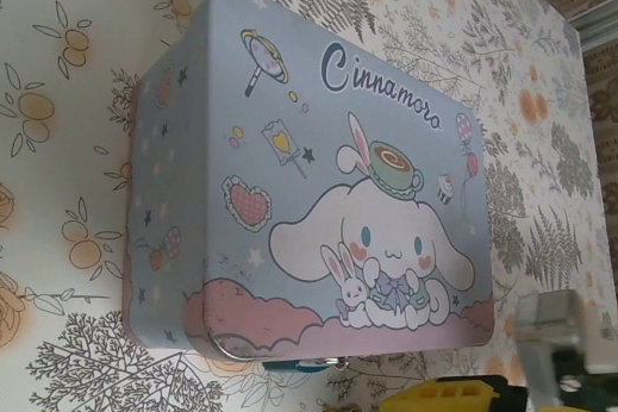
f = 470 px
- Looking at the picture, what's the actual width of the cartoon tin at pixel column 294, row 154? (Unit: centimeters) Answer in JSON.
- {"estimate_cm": 12.6}
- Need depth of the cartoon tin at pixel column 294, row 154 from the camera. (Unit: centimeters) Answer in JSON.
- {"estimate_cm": 16.6}
